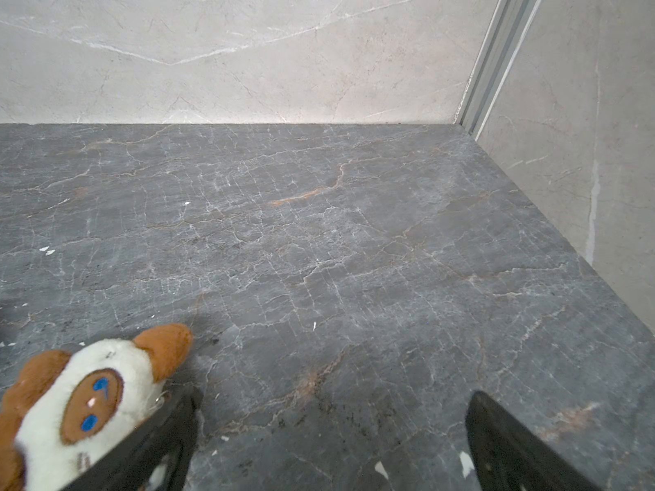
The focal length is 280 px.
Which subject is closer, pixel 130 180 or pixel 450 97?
pixel 130 180

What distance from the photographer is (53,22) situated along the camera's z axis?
1.061 ft

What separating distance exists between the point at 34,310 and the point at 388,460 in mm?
250

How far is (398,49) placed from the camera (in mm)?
366

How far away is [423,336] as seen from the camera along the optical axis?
0.196 m

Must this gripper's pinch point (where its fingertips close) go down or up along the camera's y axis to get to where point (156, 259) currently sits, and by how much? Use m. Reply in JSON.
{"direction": "up", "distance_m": 0.040}

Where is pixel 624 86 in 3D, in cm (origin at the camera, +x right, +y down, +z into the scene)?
(28.8, -14.3, 25.1)

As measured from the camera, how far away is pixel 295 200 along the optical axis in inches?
11.35

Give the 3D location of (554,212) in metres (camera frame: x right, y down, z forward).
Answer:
(0.279, -0.037, 0.323)

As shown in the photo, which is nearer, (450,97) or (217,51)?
(217,51)

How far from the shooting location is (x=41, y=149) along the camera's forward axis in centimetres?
32.9

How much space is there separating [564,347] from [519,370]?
4.5cm

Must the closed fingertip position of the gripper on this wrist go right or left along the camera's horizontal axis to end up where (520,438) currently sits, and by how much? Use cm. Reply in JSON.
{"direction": "right", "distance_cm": 4.7}

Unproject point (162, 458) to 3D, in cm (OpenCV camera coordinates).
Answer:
(-4.1, 5.0, 7.1)

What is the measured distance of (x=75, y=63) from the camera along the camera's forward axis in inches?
13.74

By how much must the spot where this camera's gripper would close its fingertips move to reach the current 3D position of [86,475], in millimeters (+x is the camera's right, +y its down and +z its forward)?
(-56, -5, -34)

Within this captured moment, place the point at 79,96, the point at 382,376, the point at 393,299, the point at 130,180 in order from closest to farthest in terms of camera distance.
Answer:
1. the point at 382,376
2. the point at 393,299
3. the point at 130,180
4. the point at 79,96

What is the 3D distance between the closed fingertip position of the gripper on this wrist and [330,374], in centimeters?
8.7

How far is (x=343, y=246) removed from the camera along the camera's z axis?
0.250 metres

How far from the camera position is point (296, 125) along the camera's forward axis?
0.403 m

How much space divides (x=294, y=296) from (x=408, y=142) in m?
0.287

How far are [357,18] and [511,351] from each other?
38.1cm

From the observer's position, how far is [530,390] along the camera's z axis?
0.174 metres

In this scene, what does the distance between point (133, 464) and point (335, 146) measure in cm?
35.3

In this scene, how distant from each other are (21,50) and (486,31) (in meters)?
0.573

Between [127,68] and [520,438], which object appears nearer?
[520,438]

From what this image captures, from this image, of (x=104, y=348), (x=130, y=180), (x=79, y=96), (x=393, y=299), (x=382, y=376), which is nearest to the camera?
(x=104, y=348)
